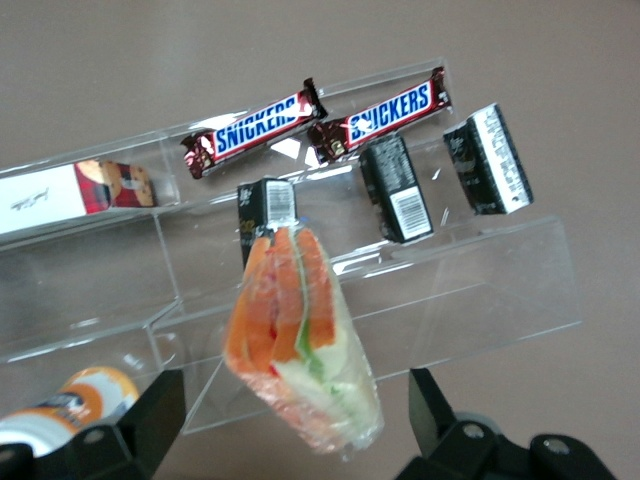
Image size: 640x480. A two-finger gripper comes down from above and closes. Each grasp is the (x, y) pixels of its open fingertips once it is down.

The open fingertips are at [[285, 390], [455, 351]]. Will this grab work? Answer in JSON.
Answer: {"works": false, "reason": "finger_hits_object"}

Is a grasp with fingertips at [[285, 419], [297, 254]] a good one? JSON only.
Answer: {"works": false, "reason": "slips"}

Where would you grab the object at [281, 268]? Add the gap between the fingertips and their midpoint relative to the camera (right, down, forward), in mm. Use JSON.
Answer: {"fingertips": [[219, 379], [374, 310]], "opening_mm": 79, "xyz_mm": [-13, 49, 179]}

